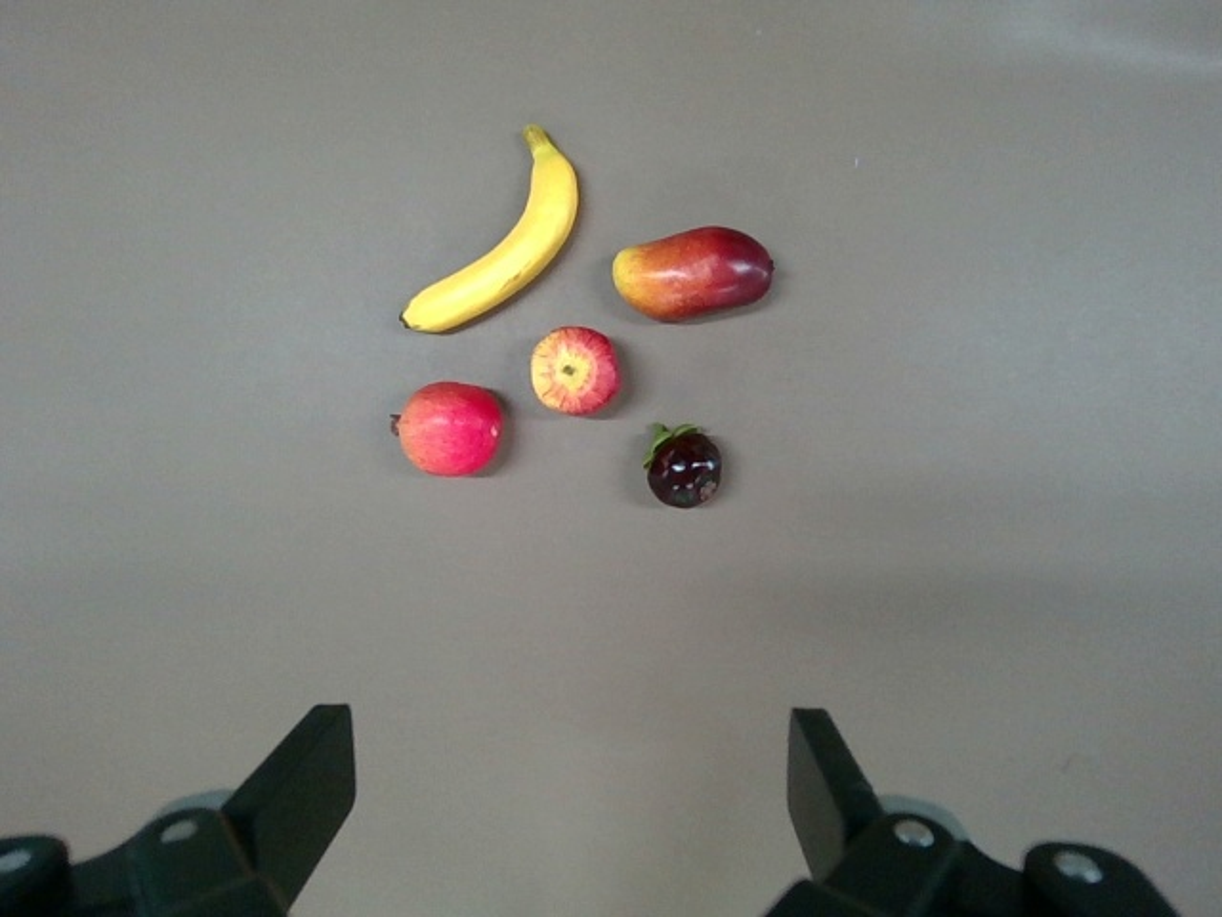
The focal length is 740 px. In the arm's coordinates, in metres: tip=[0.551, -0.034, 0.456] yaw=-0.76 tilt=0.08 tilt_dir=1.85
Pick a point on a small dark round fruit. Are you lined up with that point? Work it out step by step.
Small dark round fruit: pixel (682, 469)
Spot straight below the gripper: (645, 514)
Error right in the picture ≈ 0.031 m
Error up in the picture ≈ 0.040 m
Picture right, in the arm's axes = (cos(yaw), sin(yaw)) = (cos(-0.76), sin(-0.76)) = (0.725, -0.689)
Picture up, in the arm's axes = (-sin(yaw), cos(yaw)) = (0.689, 0.725)
Move = error right × picture right + error up × picture up = 0.031 × (0.725, -0.689) + 0.040 × (0.689, 0.725) = (0.050, 0.008) m
New position = tip + move = (0.551, -0.034) + (0.050, 0.008) = (0.601, -0.026) m
Distance to move = √(0.050² + 0.008²) = 0.051 m
Lined up (within 0.02 m)? 0.051 ≥ 0.02, so no
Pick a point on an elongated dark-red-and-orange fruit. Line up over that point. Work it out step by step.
Elongated dark-red-and-orange fruit: pixel (694, 272)
Spot straight below the gripper: (645, 514)
Error right in the picture ≈ 0.042 m
Error up in the picture ≈ 0.186 m
Picture right, in the arm's axes = (cos(yaw), sin(yaw)) = (cos(-0.76), sin(-0.76)) = (0.725, -0.689)
Picture up, in the arm's axes = (-sin(yaw), cos(yaw)) = (0.689, 0.725)
Move = error right × picture right + error up × picture up = 0.042 × (0.725, -0.689) + 0.186 × (0.689, 0.725) = (0.159, 0.106) m
New position = tip + move = (0.551, -0.034) + (0.159, 0.106) = (0.710, 0.072) m
Distance to move = √(0.159² + 0.106²) = 0.191 m
Lined up to begin with (within 0.02 m)? 0.191 ≥ 0.02, so no
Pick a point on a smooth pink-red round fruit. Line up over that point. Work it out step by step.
Smooth pink-red round fruit: pixel (451, 428)
Spot straight below the gripper: (645, 514)
Error right in the picture ≈ -0.143 m
Error up in the picture ≈ 0.075 m
Picture right, in the arm's axes = (cos(yaw), sin(yaw)) = (cos(-0.76), sin(-0.76)) = (0.725, -0.689)
Picture up, in the arm's axes = (-sin(yaw), cos(yaw)) = (0.689, 0.725)
Move = error right × picture right + error up × picture up = -0.143 × (0.725, -0.689) + 0.075 × (0.689, 0.725) = (-0.052, 0.153) m
New position = tip + move = (0.551, -0.034) + (-0.052, 0.153) = (0.499, 0.119) m
Distance to move = √((-0.052)² + 0.153²) = 0.162 m
Lined up to begin with (within 0.02 m)? 0.162 ≥ 0.02, so no
